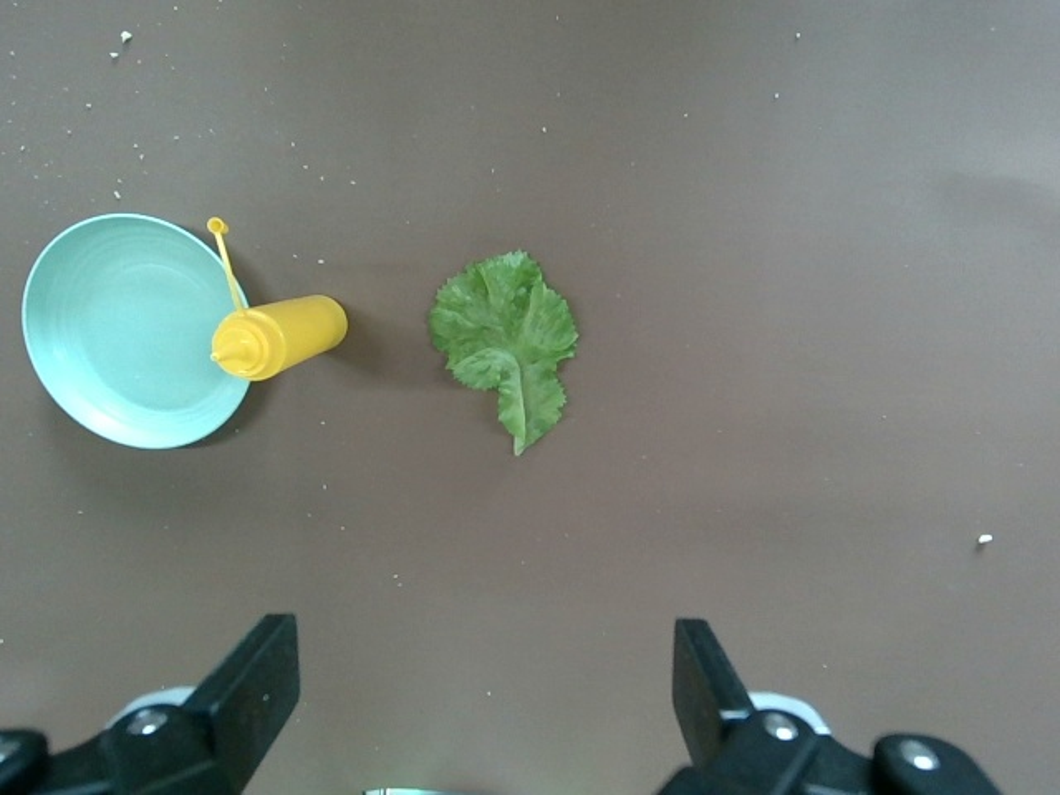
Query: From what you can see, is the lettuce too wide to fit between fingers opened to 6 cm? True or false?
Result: True
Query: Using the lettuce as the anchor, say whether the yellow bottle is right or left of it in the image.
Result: Left
